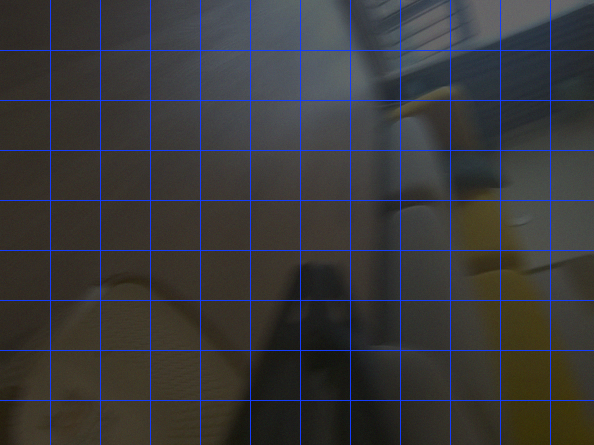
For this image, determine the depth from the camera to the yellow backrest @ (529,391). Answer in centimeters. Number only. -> 145
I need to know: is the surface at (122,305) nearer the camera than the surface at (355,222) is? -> yep
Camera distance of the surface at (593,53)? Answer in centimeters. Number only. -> 304
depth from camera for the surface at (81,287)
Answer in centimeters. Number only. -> 55
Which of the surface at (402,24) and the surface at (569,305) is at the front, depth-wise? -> surface at (569,305)
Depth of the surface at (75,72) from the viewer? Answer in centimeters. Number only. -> 66
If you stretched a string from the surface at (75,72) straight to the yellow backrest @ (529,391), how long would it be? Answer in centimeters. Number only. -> 183
